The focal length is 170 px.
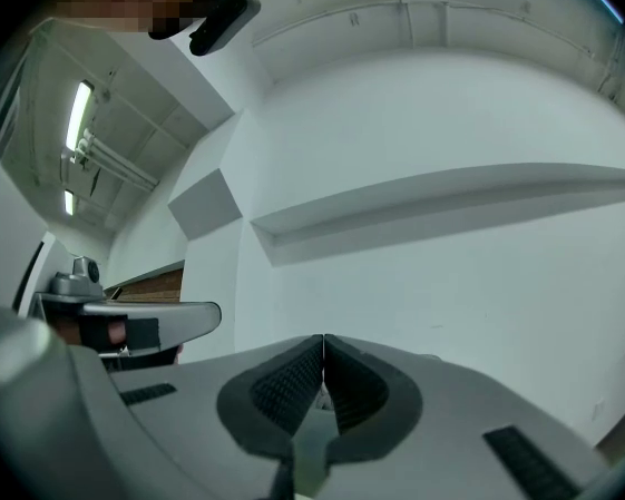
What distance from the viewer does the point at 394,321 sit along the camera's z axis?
1.505 ft

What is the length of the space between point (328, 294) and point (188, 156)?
2.11 m

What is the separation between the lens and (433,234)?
1.595ft

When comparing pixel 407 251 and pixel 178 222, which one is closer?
pixel 407 251

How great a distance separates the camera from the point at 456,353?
13.78 inches

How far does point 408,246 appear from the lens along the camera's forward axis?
0.51 meters

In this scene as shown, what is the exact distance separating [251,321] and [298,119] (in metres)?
0.98

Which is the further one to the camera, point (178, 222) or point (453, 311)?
point (178, 222)

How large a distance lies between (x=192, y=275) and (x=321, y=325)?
574 millimetres

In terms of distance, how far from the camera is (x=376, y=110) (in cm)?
58.6

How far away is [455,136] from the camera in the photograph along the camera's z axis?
1.320 feet

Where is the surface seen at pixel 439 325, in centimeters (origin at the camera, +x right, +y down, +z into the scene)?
(37.8, 22.7, 39.8)

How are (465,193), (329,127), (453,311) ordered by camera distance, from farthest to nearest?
1. (329,127)
2. (465,193)
3. (453,311)

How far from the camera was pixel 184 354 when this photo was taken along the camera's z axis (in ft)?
1.73

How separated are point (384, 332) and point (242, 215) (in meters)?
0.64

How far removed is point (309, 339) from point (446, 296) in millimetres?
525

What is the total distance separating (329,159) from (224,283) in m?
0.57

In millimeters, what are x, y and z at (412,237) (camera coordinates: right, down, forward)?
(339, -44, 514)

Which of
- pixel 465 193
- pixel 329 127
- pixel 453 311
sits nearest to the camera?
pixel 453 311

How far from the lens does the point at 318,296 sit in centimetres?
58.6

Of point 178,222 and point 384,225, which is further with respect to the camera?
point 178,222

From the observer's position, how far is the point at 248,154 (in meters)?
0.70

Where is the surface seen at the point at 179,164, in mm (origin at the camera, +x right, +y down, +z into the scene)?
(-1581, -1019, 1614)
